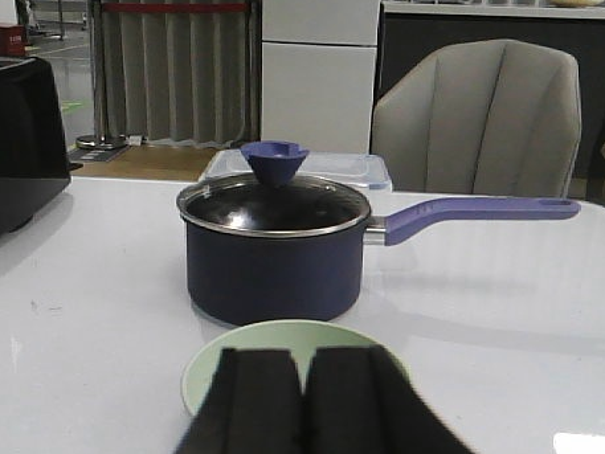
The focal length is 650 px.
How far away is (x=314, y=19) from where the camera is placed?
2.617 metres

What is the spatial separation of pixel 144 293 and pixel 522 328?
0.344 metres

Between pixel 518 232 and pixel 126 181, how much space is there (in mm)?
593

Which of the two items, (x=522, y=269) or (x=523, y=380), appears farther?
(x=522, y=269)

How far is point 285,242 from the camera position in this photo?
19.96 inches

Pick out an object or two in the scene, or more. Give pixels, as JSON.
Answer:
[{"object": "green bowl", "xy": [212, 358]}, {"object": "clear plastic box", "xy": [348, 168]}]

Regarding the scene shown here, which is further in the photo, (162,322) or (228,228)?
(162,322)

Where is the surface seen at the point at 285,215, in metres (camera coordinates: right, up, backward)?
(-0.015, 0.011, -0.570)

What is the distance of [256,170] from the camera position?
609mm

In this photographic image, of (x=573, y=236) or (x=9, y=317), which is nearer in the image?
(x=9, y=317)

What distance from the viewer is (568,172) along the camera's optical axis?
4.071 feet

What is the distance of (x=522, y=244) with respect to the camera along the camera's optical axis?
0.724m

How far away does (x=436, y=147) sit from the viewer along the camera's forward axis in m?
1.434

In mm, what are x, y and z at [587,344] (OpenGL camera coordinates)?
(226, -94, -520)

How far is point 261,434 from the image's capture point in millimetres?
84

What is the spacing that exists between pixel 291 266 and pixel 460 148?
996 mm

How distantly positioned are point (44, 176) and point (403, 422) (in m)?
0.776

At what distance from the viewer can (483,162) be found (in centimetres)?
141.8
